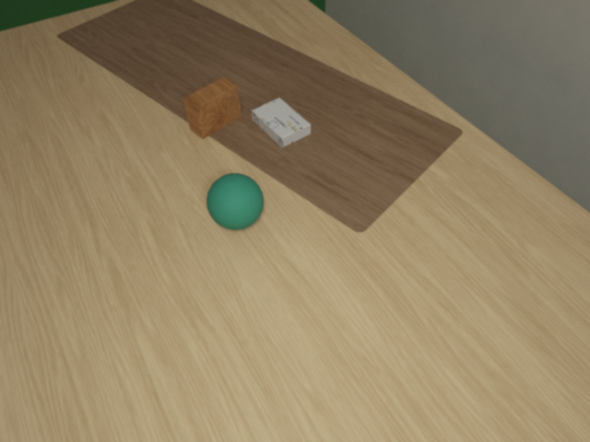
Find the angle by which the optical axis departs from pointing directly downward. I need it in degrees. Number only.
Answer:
39
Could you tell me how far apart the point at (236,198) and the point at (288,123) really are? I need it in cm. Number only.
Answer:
19
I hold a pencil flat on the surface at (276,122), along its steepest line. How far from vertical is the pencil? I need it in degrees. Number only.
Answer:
90
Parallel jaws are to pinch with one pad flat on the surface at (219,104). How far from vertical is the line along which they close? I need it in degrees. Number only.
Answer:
90
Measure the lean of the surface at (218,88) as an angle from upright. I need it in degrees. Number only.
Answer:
89
